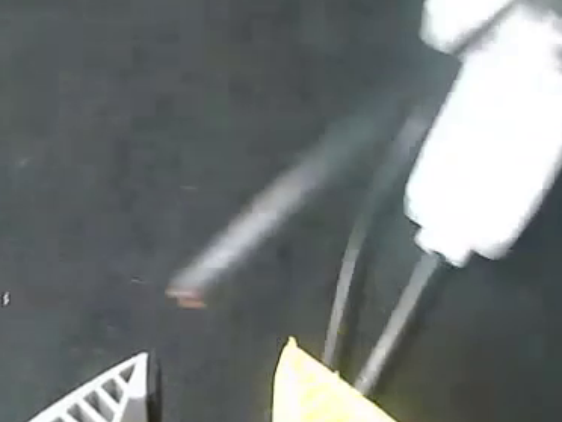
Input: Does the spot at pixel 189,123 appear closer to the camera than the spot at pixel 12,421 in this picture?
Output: no
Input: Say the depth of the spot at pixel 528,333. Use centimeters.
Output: 18.7
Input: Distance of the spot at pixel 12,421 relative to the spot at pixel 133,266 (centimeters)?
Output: 5.7
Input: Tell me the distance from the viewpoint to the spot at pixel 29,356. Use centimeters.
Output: 19.3
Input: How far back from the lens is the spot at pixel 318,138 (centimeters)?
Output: 21.0
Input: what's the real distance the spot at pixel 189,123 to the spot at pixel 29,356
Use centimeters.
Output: 8.6
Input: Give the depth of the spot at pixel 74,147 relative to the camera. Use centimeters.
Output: 21.5
